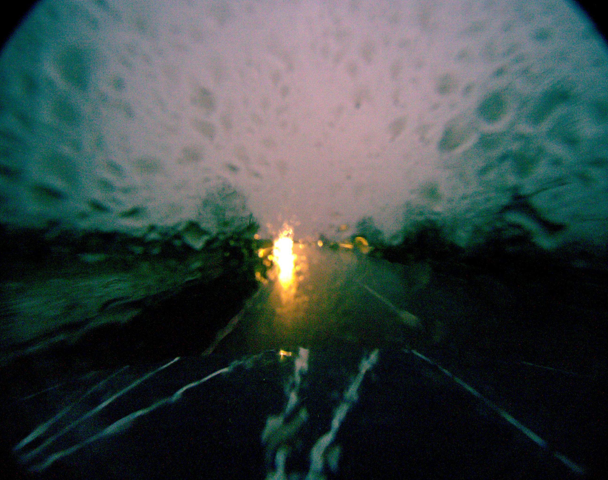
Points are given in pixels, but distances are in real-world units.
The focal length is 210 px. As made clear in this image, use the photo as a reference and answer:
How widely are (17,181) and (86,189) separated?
1.14 m

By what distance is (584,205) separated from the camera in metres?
18.9

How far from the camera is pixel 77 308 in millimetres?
12360

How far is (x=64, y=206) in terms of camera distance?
5228mm

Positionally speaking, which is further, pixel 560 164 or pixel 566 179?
pixel 560 164

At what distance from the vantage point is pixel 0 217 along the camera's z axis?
11.8ft

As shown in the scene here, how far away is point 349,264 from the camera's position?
42.8 feet

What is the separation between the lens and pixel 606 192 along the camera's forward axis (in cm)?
1822

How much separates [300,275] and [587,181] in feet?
86.3

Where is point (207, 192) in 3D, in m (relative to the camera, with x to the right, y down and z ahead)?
(-8.22, -4.22, 18.05)

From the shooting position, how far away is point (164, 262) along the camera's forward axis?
48906 millimetres

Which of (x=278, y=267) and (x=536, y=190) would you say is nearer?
(x=278, y=267)

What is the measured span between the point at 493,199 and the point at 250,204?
83.4 ft

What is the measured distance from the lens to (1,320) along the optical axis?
1035cm

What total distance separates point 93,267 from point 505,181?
193 feet

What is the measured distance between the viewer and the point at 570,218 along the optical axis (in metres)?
19.8

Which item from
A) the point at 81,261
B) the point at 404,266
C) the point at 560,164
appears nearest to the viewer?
the point at 404,266

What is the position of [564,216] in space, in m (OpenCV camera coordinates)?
(24.51, -2.43, 20.22)

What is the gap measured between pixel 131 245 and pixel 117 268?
54950 millimetres

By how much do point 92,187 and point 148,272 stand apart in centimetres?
2998

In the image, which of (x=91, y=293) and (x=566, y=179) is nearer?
(x=91, y=293)

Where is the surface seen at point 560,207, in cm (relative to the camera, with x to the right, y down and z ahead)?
(2139, -295, 1791)

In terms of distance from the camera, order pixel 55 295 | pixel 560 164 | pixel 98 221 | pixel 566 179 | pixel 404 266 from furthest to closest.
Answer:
pixel 560 164 → pixel 566 179 → pixel 55 295 → pixel 404 266 → pixel 98 221
